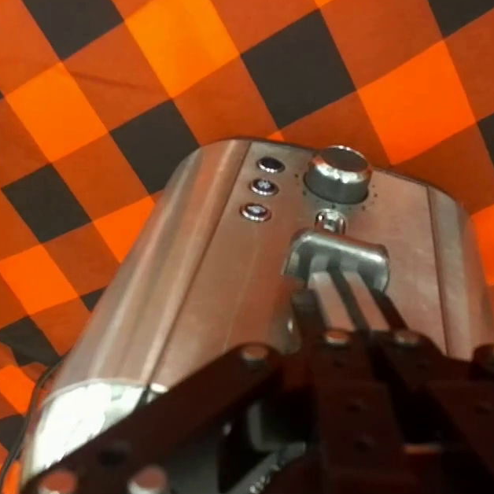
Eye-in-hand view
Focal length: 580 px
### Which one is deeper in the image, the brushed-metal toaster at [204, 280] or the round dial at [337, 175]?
the round dial

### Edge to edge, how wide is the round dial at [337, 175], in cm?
2.5 cm

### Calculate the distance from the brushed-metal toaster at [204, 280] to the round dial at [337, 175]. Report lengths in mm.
74 mm

